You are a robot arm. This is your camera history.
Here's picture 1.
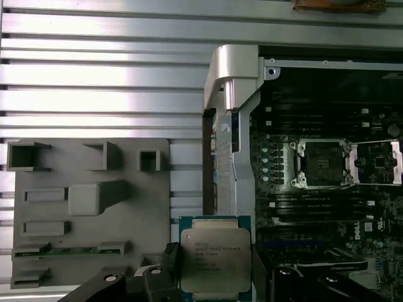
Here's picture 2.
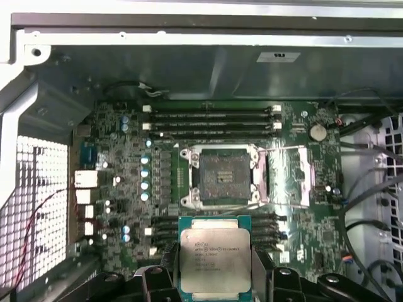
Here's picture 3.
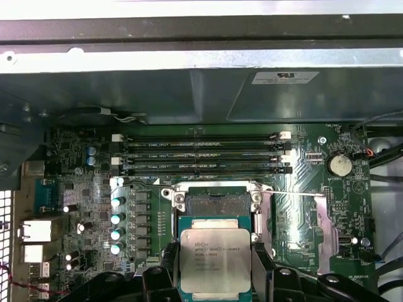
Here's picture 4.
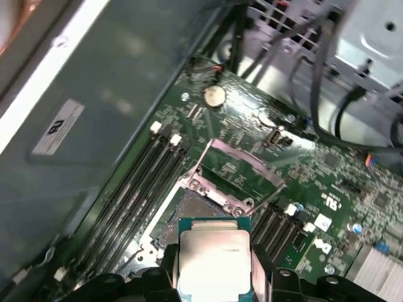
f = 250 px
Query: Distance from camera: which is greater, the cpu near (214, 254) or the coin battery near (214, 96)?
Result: coin battery
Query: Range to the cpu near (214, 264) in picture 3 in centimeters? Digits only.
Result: 15.0
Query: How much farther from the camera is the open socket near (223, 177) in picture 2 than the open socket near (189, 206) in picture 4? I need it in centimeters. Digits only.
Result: 6.7
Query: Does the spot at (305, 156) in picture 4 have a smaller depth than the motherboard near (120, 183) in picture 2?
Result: yes
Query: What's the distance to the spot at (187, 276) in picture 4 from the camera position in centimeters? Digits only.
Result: 15.0
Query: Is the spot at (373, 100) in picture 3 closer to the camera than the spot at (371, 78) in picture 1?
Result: yes
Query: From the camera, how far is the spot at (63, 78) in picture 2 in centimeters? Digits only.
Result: 18.6
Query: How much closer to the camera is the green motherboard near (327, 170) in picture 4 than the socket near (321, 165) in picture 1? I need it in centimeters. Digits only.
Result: 13.9
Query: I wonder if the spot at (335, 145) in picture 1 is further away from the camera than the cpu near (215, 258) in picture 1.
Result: yes
